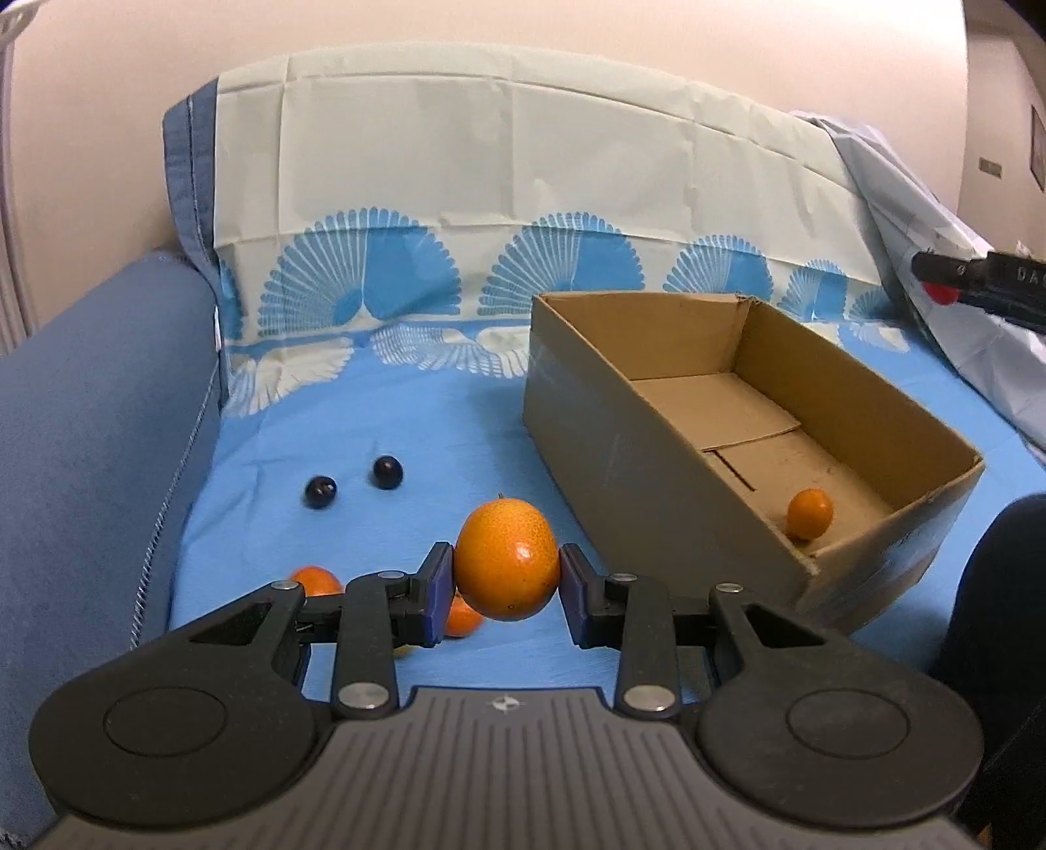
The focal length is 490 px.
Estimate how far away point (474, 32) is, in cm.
60.0
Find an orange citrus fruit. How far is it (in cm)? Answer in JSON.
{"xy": [506, 559], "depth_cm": 13.5}
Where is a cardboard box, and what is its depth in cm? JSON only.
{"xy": [673, 446], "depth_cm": 25.7}
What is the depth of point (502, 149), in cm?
58.0
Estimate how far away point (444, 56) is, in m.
0.507
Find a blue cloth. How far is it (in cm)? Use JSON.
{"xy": [110, 397], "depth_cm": 25.5}
